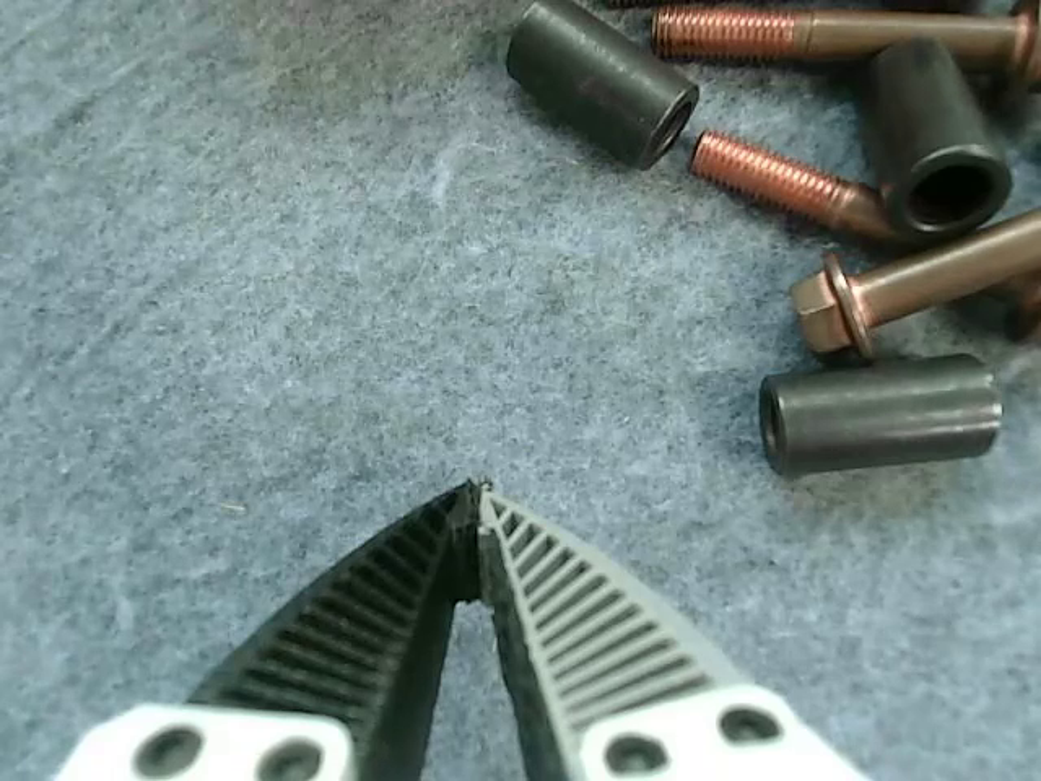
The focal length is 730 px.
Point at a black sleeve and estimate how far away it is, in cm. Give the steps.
Position in the image: (879, 415)
Endpoints: (875, 363), (885, 463)
Size in the image = √((885 − 875)² + (463 − 363)²) = 100 px
Actual size ≈ 1.7 cm
Depth = focal length × actual size / size in the image = 730 × 1.7 / 100 = 12.4 cm
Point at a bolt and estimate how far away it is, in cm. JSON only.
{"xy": [911, 285], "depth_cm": 12.2}
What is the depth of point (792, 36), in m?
0.136
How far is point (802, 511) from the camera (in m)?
0.131
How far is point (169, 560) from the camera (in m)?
0.146
